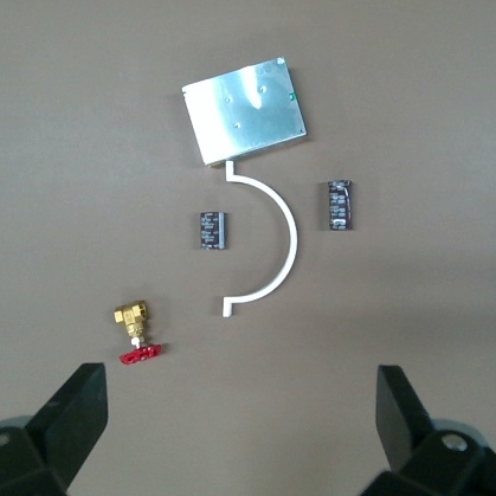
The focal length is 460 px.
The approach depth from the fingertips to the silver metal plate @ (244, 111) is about 408 mm.
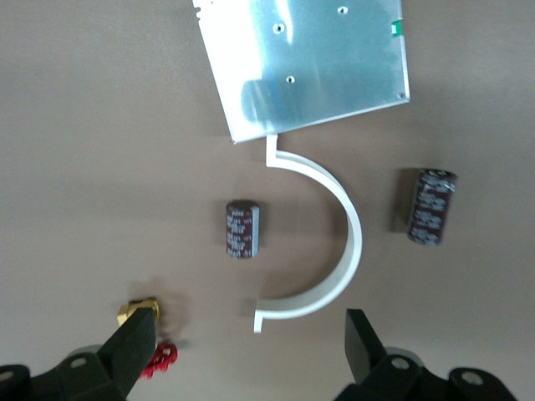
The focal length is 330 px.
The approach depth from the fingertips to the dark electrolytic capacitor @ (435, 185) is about 104 mm.
